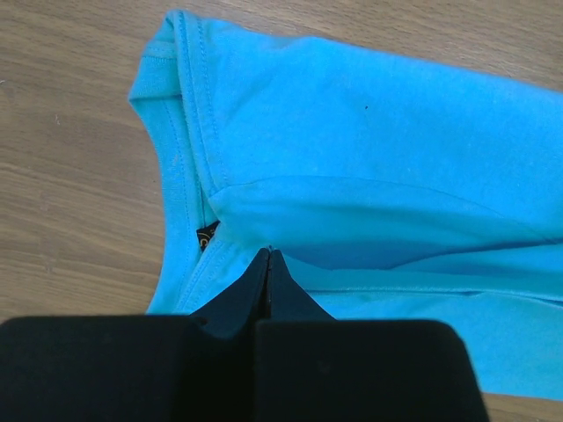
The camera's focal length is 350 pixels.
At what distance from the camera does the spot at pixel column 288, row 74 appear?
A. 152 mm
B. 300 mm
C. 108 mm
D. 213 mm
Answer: A
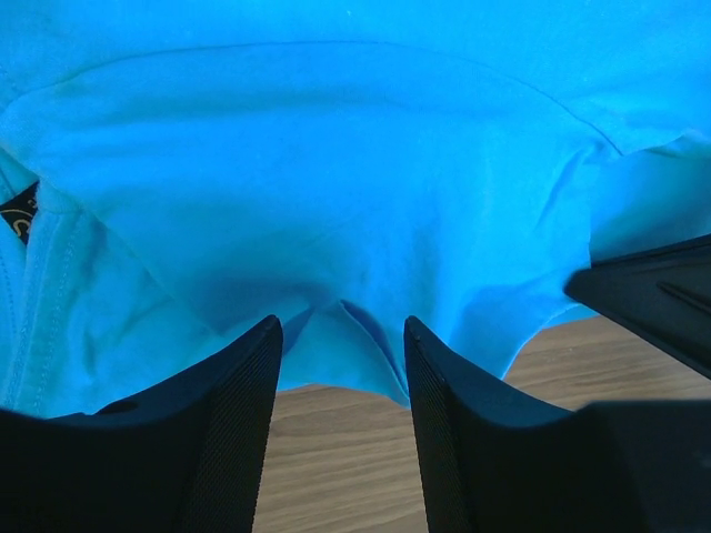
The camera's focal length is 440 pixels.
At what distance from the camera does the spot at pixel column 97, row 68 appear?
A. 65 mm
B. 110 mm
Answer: B
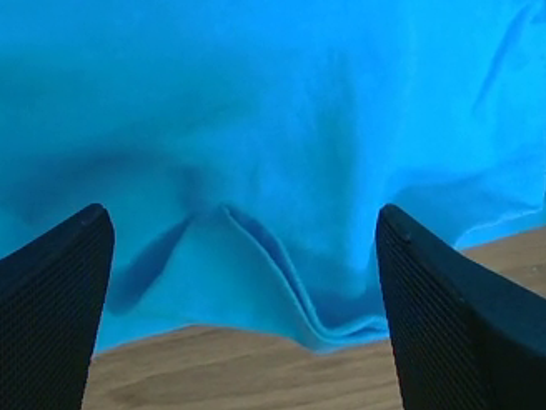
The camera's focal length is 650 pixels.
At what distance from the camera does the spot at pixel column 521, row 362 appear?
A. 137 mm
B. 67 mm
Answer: B
